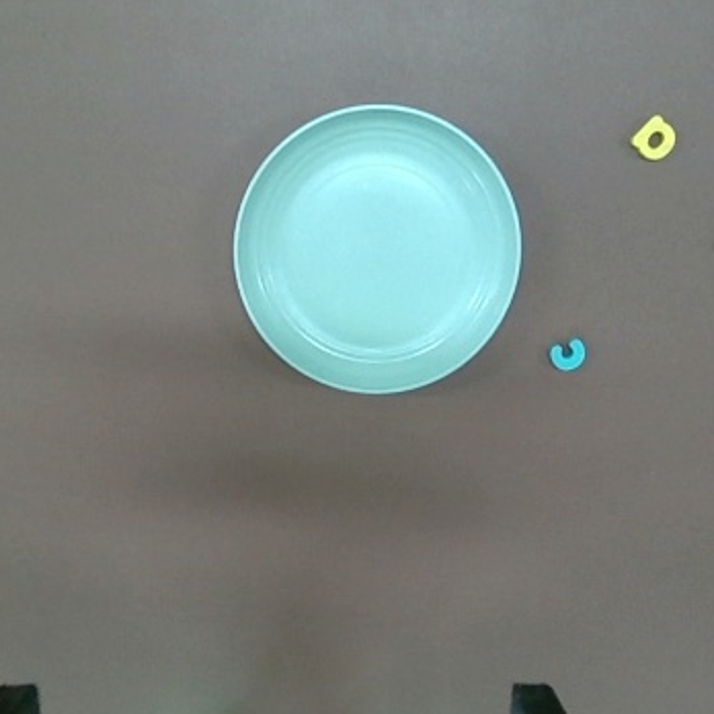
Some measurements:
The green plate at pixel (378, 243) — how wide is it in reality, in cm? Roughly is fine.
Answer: My estimate is 20 centimetres.
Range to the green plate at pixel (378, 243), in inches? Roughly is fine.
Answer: About 22 inches.
